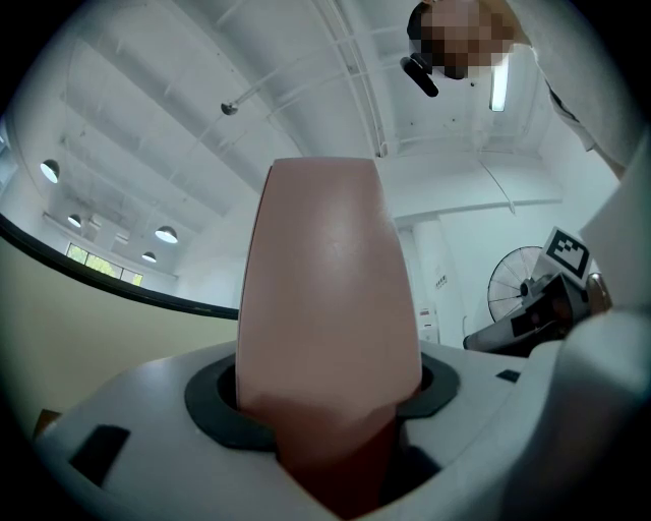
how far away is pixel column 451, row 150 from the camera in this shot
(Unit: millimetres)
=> Maybe 1636 millimetres.
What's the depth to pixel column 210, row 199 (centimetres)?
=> Around 315.3 centimetres.
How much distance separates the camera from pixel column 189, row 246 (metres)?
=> 4.233 metres from the camera.
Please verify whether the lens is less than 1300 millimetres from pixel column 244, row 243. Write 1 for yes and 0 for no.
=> 0
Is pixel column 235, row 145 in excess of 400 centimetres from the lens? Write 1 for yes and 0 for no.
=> 0
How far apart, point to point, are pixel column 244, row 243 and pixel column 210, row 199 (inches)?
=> Roughly 69.4 inches in a straight line.
